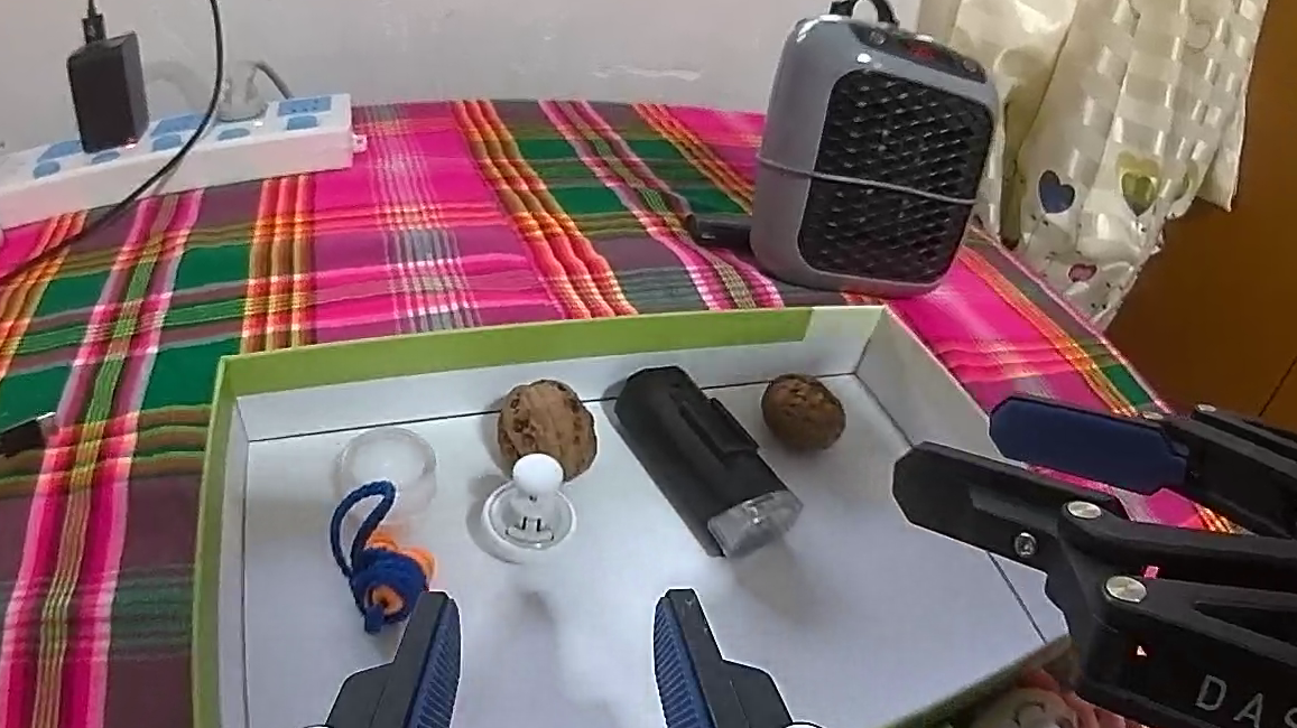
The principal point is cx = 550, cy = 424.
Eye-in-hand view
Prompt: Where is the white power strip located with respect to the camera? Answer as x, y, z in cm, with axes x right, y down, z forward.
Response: (-15.1, -16.5, 34.2)

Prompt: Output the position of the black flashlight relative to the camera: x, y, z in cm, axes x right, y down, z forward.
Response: (4.3, 0.6, 19.7)

